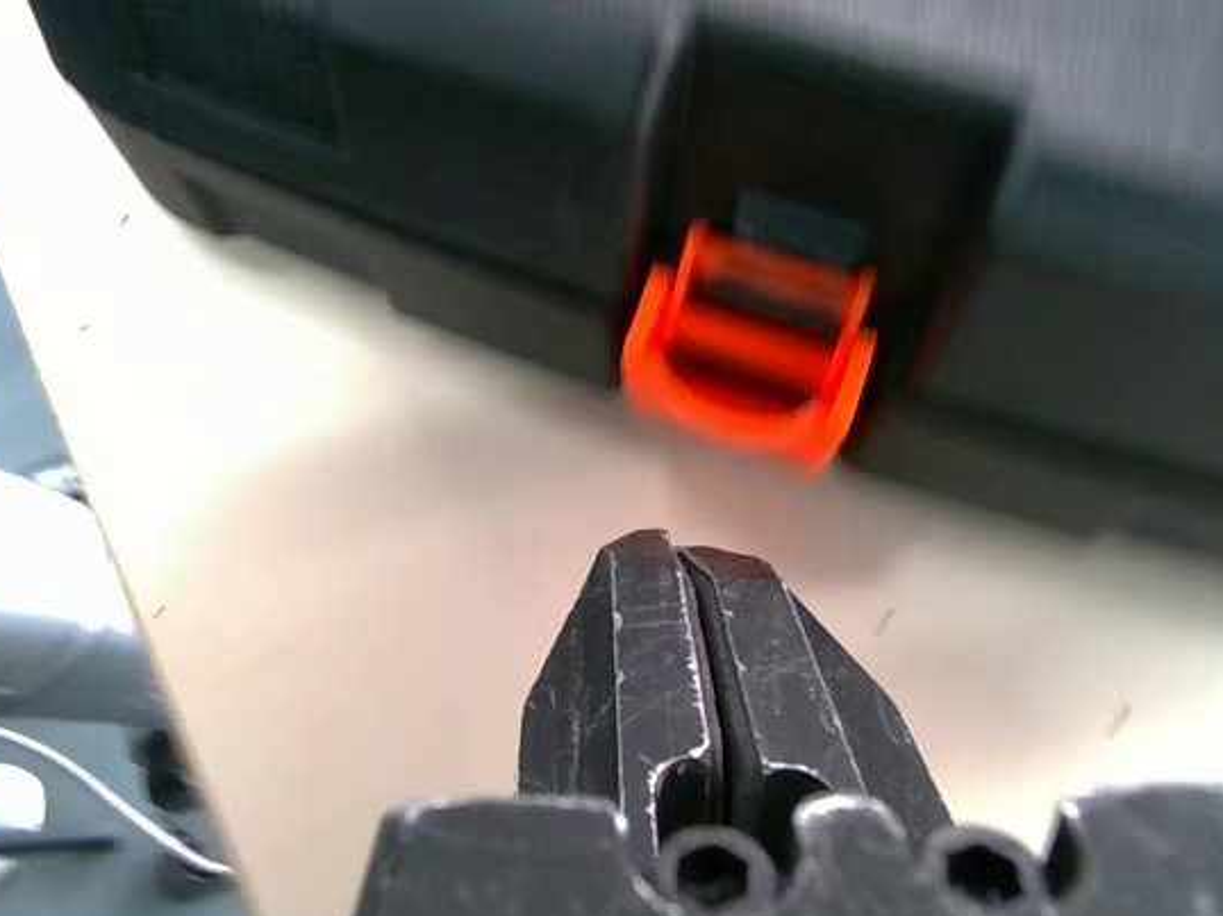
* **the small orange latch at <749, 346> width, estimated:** 2.9cm
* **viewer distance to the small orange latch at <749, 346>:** 11.1cm
